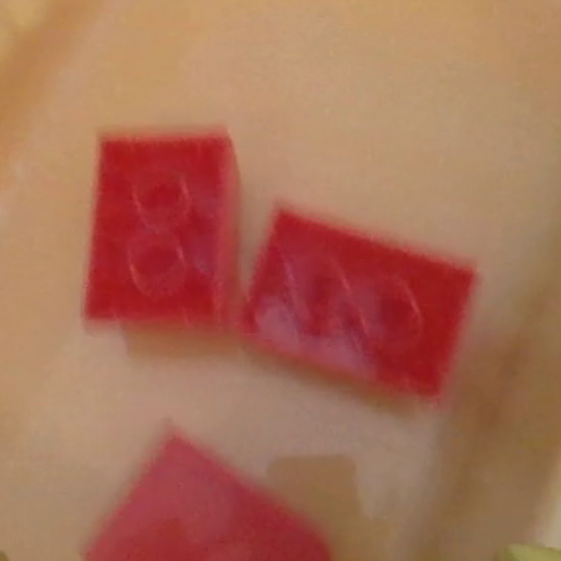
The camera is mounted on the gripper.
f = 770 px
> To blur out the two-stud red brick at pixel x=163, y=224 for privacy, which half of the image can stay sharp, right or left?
right
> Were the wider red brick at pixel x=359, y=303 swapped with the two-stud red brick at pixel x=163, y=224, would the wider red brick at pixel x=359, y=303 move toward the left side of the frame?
yes
